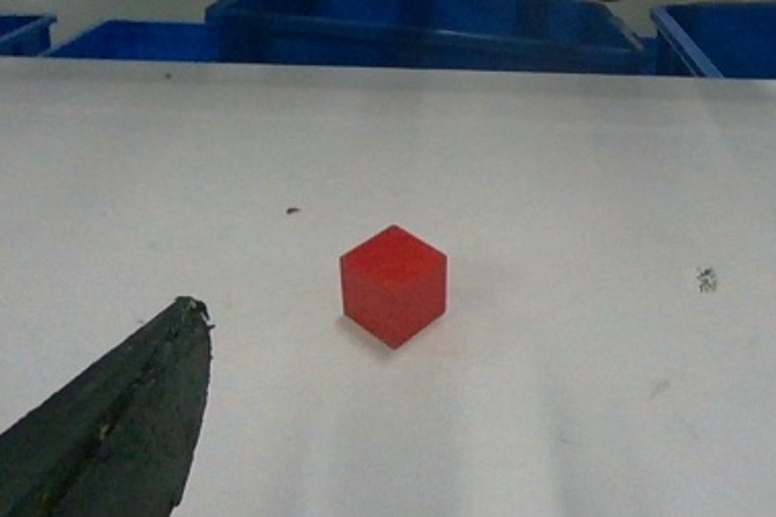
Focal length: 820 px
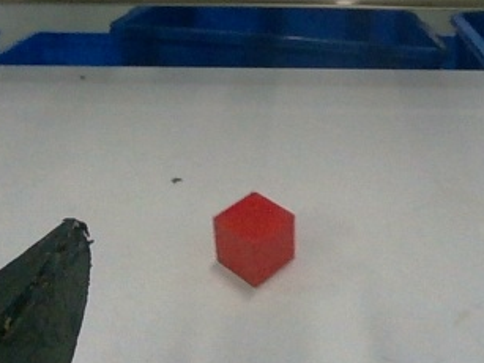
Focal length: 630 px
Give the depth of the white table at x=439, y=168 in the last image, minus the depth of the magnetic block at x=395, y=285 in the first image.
0.118 meters.
